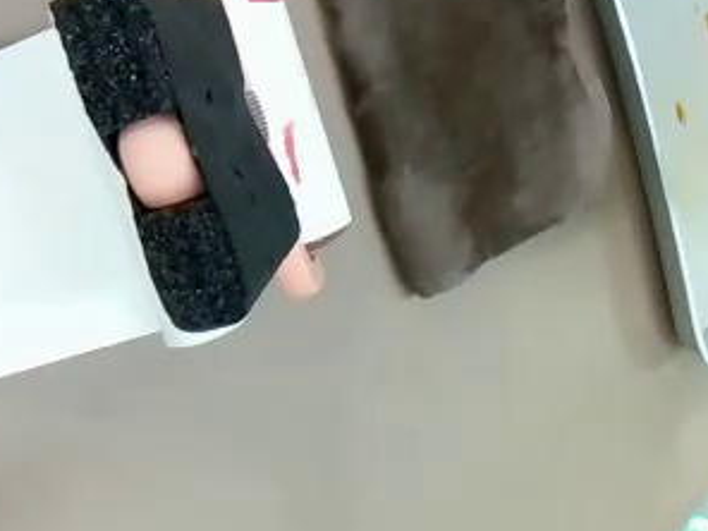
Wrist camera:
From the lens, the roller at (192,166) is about 184 millimetres away.
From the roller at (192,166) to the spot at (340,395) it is 230 millimetres.
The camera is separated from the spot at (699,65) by 626 millimetres.
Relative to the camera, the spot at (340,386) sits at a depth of 397 millimetres.
